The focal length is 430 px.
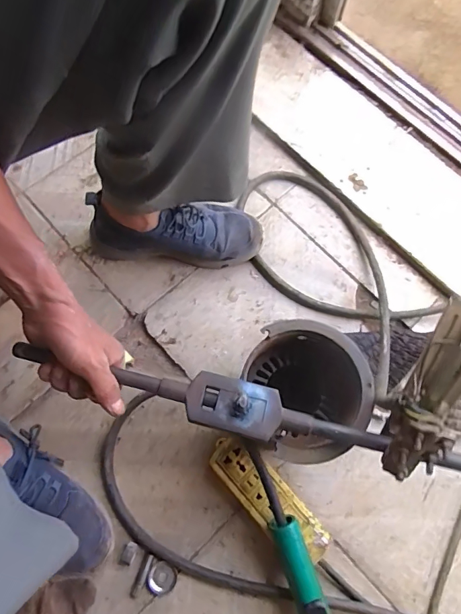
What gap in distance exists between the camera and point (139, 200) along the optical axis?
50.7cm

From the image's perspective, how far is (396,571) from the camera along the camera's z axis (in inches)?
22.42

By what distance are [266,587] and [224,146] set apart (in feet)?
1.756

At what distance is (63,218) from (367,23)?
650 millimetres

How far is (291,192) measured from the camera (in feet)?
2.386

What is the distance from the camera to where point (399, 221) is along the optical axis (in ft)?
2.338

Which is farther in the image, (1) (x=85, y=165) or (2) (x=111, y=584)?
(1) (x=85, y=165)

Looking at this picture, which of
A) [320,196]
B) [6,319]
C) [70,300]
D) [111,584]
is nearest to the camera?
[70,300]

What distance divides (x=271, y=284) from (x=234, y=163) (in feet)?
0.752

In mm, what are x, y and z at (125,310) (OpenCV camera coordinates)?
(-162, 5, 662)

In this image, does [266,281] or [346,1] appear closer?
[266,281]

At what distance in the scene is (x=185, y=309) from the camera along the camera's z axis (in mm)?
663

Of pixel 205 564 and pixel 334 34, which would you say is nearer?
pixel 205 564

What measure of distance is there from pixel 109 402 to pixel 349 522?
14.57 inches

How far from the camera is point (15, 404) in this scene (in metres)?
0.611

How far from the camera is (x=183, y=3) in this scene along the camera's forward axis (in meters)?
0.254

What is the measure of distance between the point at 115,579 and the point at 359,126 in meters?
0.781

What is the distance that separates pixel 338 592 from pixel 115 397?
389mm

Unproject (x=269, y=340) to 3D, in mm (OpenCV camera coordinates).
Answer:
(42, 36, 472)

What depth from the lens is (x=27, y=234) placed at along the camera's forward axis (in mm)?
380

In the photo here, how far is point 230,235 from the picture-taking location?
649 mm

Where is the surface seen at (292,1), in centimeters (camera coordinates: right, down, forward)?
(11.0, -54.2, 76.0)

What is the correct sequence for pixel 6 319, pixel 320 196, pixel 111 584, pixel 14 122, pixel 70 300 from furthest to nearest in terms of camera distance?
pixel 320 196 → pixel 6 319 → pixel 111 584 → pixel 70 300 → pixel 14 122
